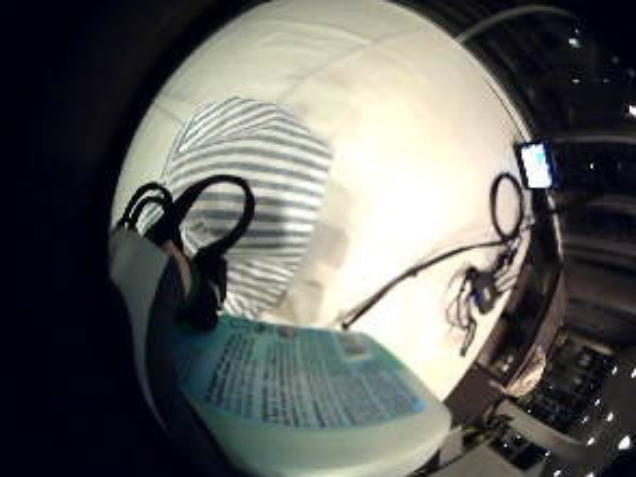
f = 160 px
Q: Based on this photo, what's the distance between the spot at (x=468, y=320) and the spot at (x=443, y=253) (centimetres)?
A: 17.2 centimetres
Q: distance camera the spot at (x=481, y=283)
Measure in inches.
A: 7.4 inches
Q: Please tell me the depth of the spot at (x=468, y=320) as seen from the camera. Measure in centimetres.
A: 20.2 centimetres
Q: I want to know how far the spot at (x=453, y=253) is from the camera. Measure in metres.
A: 0.187 metres
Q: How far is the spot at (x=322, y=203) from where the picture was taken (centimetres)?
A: 19.6 centimetres
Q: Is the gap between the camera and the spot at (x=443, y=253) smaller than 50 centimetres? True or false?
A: true
